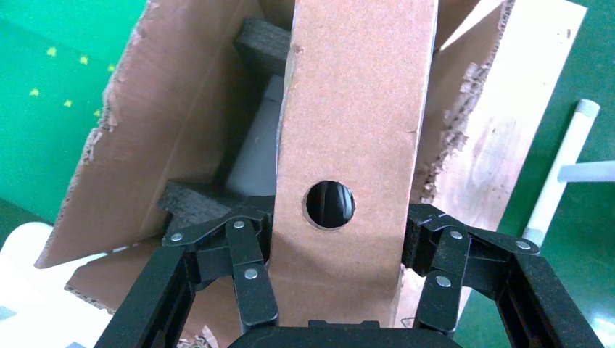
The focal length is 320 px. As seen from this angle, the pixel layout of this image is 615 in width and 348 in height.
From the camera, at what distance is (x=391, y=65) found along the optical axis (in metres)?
0.11

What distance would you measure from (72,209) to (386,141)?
0.29 m

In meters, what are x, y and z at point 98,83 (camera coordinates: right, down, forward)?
(-0.364, -0.162, 0.541)

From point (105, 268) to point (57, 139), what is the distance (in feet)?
1.14

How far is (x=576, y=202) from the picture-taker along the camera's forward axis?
3.558 ft

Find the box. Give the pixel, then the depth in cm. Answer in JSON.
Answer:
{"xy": [356, 122], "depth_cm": 11.6}

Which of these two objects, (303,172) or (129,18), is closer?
(303,172)

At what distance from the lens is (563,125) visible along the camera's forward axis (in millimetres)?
1084

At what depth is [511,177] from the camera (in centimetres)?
101.4

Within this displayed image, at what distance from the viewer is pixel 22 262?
0.56 meters

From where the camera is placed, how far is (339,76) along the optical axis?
0.12 m

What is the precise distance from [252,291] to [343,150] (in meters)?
0.06

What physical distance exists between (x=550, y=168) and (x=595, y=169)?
14.1 centimetres

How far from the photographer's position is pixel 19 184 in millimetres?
555

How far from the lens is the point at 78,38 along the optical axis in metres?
0.54

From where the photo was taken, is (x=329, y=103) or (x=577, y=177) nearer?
(x=329, y=103)

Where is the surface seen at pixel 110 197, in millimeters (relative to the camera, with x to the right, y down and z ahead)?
(-209, 21, 330)

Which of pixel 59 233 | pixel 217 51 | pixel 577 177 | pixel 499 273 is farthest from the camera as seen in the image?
pixel 577 177
